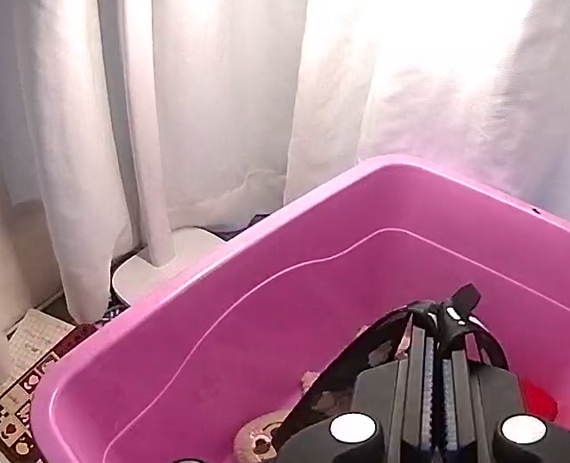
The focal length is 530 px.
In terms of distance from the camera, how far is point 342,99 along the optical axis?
48.8cm

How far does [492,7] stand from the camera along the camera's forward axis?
311 mm

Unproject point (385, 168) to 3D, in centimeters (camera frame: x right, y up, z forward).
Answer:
(8.2, 5.1, 42.2)

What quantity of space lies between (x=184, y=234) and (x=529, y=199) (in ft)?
1.247

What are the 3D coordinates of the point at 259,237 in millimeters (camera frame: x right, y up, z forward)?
(-17, -4, 350)

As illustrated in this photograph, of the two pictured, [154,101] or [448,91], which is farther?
[154,101]

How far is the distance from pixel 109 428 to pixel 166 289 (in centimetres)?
9.4

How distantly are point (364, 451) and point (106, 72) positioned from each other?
0.463m

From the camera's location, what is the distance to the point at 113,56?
451mm

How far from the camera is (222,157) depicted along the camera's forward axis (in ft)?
1.866

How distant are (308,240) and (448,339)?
289 millimetres

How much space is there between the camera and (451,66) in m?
0.357

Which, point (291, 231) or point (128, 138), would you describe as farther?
point (128, 138)

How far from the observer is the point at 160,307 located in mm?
304

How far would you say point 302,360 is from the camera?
448 millimetres

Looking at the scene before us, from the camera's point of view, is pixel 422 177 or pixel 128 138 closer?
pixel 422 177

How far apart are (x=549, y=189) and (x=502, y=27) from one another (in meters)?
0.156

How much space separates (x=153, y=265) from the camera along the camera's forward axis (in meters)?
0.579

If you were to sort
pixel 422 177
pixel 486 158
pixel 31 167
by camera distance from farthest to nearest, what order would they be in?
pixel 31 167, pixel 422 177, pixel 486 158

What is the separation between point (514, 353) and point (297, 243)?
0.708 feet

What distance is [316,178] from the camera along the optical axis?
0.531 meters

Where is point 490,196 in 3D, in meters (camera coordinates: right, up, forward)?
(0.158, 0.027, 0.387)

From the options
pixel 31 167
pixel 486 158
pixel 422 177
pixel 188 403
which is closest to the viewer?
pixel 188 403
